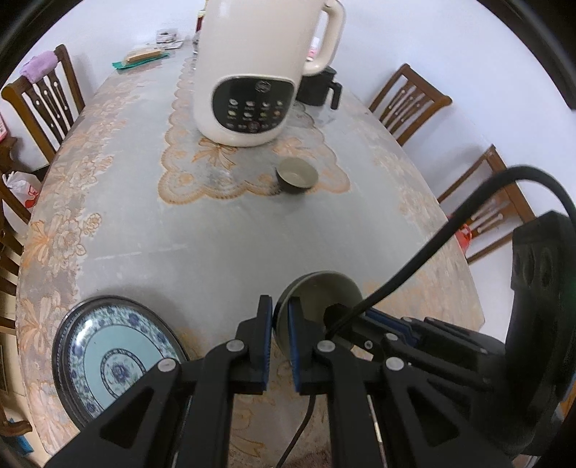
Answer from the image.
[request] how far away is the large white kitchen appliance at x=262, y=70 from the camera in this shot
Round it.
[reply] Around 21 cm.
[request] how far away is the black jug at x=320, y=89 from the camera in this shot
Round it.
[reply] Around 45 cm.
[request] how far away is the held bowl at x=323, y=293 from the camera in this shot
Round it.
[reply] Around 13 cm.
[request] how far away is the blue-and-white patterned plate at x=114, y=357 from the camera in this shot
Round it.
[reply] Around 14 cm.
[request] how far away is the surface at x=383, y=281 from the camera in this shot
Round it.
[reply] Around 28 cm.
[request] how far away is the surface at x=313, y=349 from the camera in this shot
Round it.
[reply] Around 7 cm.
